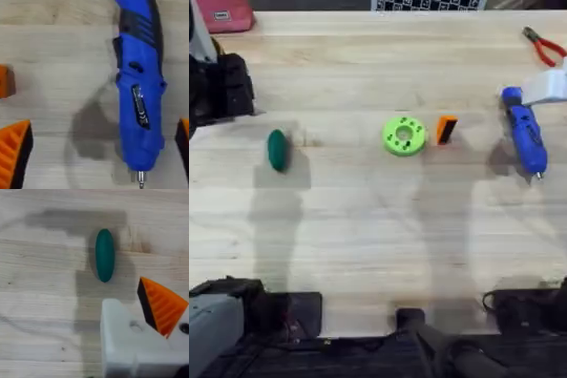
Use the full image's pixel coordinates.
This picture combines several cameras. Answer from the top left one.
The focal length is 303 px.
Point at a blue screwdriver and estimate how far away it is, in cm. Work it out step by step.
Position in the image: (139, 76)
Edge pixels: (118, 88), (165, 85)
Span in the image = √((165 - 118)² + (88 - 85)²) = 47 px
Actual span ≈ 5.3 cm
Distance = focal length × actual span / span in the image = 303 × 5.3 / 47 = 34.2 cm
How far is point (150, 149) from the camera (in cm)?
32.4
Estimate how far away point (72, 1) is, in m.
0.364
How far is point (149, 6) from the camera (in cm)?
32.5
